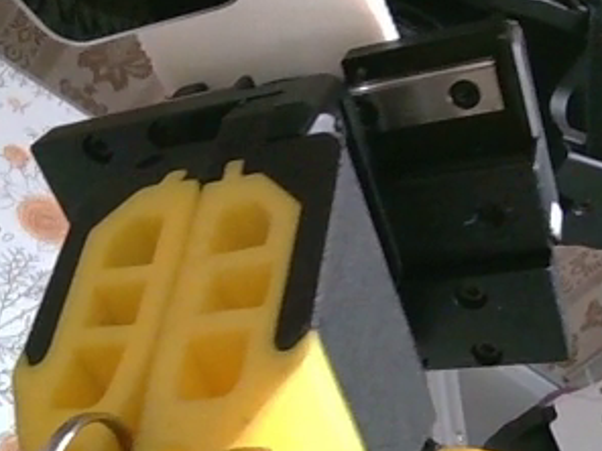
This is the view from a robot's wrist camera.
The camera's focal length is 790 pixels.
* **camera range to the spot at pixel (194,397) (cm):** 11.1
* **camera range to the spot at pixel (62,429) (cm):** 10.0
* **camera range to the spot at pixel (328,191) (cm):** 12.0
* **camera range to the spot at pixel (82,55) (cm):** 70.2
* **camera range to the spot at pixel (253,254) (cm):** 12.0
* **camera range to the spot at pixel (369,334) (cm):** 12.3
